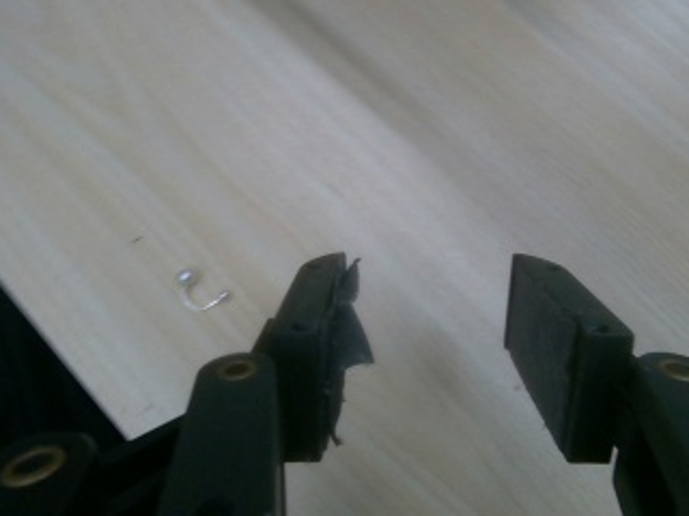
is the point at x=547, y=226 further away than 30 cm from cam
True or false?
false

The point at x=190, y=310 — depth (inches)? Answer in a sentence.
Measured from the camera, the point at x=190, y=310 is 5.7 in away.

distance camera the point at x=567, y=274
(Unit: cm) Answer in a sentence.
In camera coordinates, the point at x=567, y=274 has a depth of 8.6 cm.

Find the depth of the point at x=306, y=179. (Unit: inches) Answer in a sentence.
The point at x=306, y=179 appears at a camera distance of 6.1 in.

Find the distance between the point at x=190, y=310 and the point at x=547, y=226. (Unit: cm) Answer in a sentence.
The segment joining the point at x=190, y=310 and the point at x=547, y=226 has a length of 11.6 cm.

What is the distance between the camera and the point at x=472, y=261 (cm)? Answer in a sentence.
The point at x=472, y=261 appears at a camera distance of 14.6 cm.

